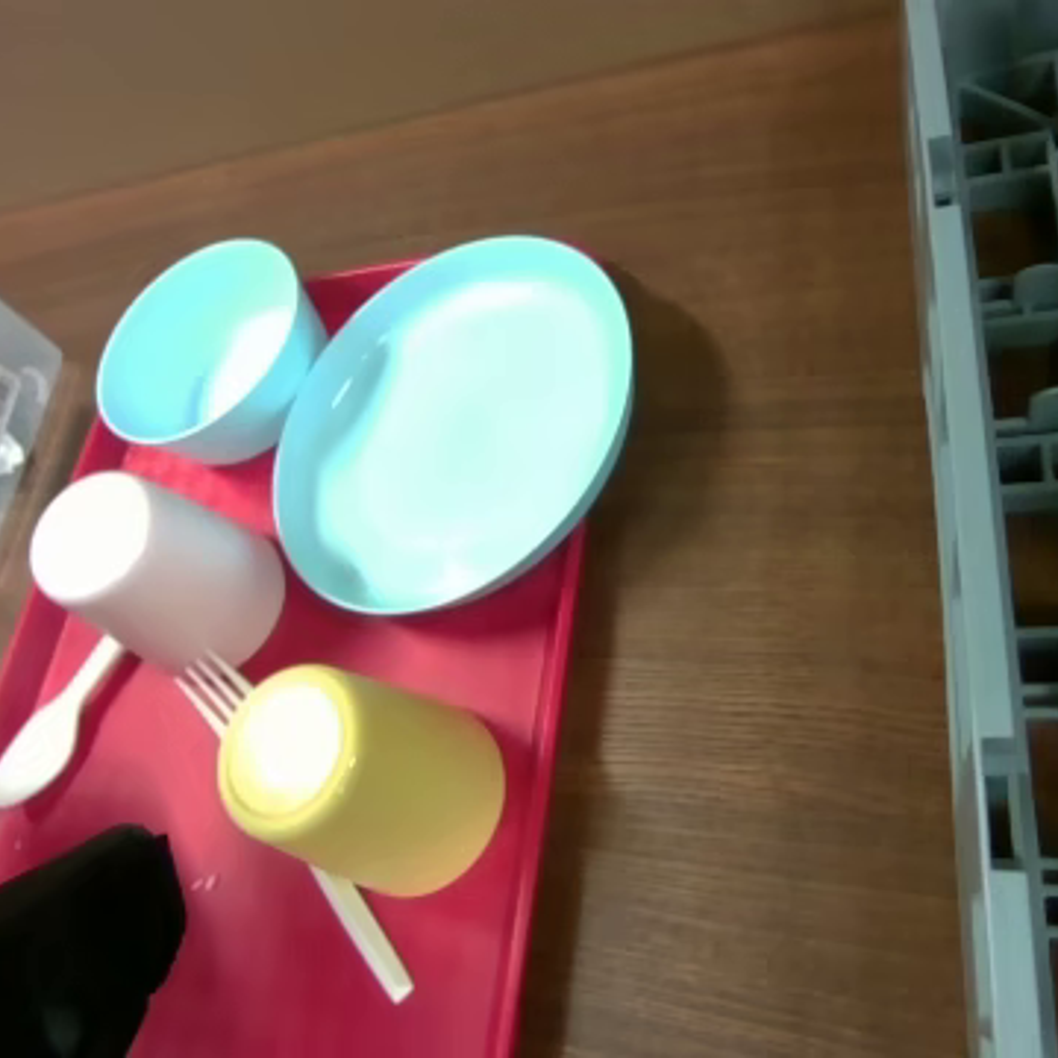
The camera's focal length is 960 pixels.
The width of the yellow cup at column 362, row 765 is 0.06 m.
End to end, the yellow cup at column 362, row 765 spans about 0.10 m.
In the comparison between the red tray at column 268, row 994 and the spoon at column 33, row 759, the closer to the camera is the red tray.
